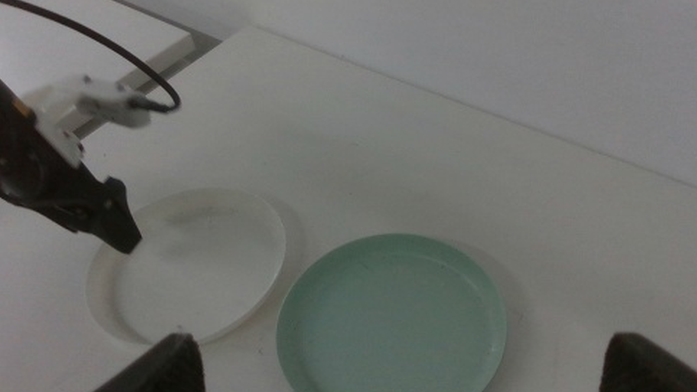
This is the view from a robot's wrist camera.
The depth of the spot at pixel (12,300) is 62 cm.
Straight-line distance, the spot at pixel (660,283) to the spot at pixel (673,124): 15 cm.
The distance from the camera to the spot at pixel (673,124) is 59 cm.
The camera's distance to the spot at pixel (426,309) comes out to 55 cm.
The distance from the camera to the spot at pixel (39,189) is 52 cm.
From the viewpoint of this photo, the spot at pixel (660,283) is 54 cm away.
